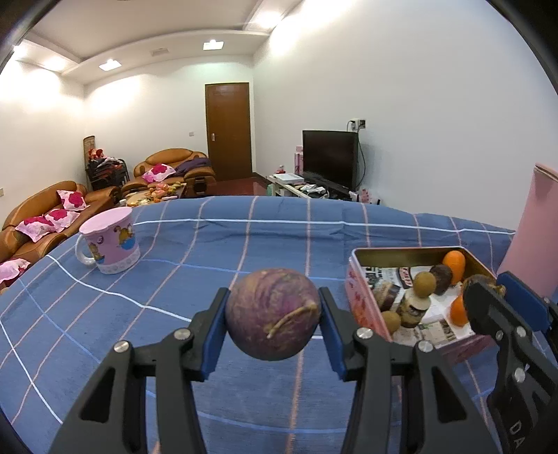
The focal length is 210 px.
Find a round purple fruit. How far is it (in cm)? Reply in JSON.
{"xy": [272, 314], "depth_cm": 8.2}
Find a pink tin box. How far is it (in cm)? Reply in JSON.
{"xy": [366, 307], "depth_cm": 17.1}
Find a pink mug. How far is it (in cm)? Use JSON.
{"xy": [111, 244], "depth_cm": 25.5}
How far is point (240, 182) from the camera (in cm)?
417.7
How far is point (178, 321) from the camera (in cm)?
20.0
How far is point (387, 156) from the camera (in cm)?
124.2
